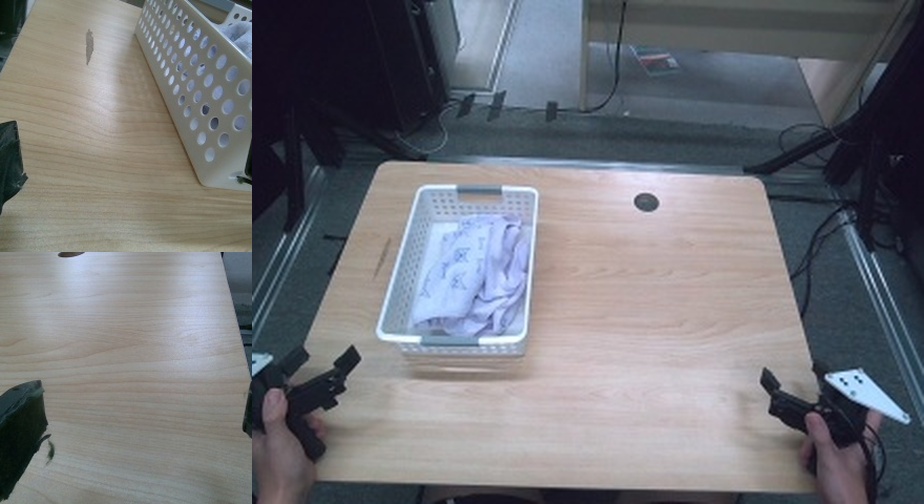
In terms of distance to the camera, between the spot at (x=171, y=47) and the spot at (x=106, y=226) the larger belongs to the spot at (x=171, y=47).
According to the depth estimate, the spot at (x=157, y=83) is twenty-four centimetres from the camera.
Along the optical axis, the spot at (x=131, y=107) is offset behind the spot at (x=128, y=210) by seven centimetres.
